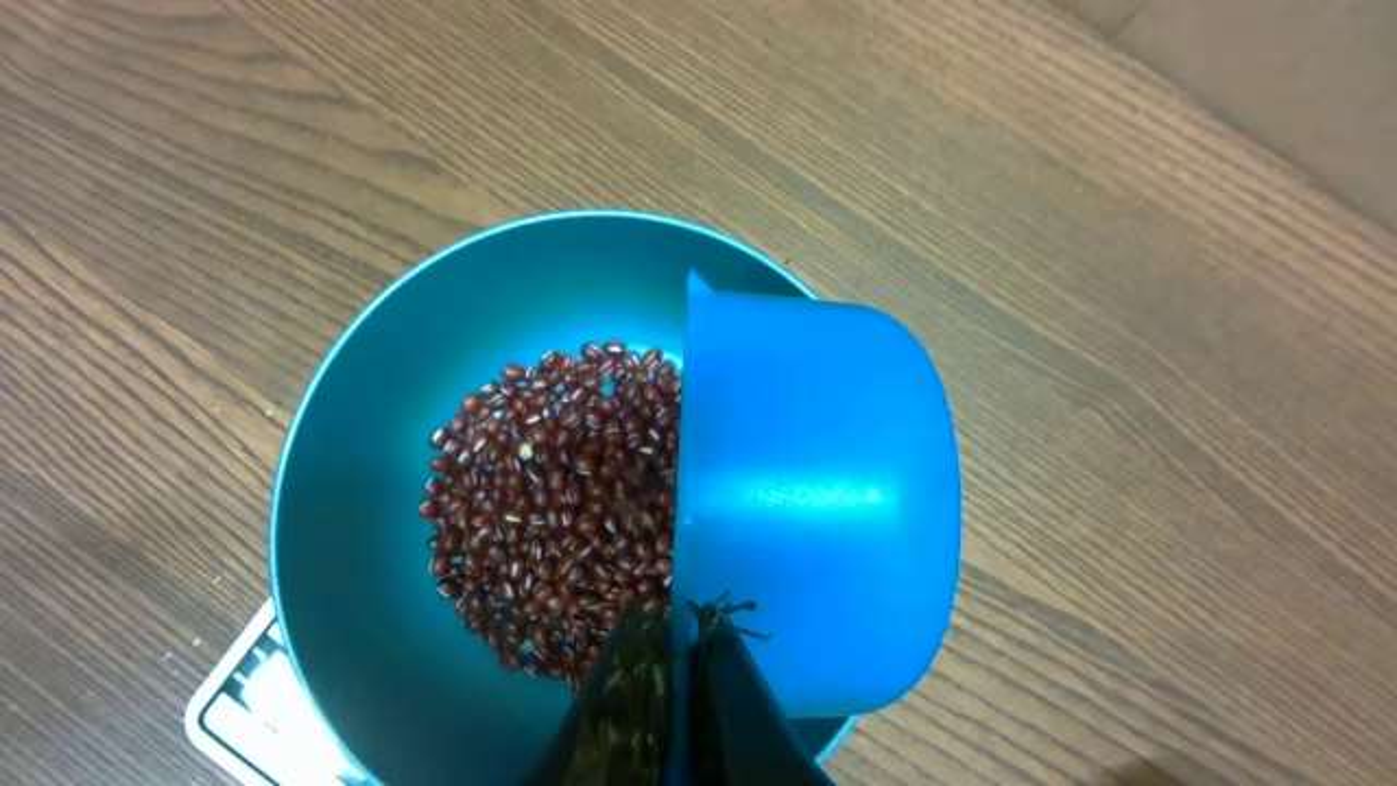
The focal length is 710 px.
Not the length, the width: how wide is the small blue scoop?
approx. 1.7 inches
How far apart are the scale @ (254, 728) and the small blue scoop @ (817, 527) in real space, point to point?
approx. 9.5 inches
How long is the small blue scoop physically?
approx. 2.8 inches
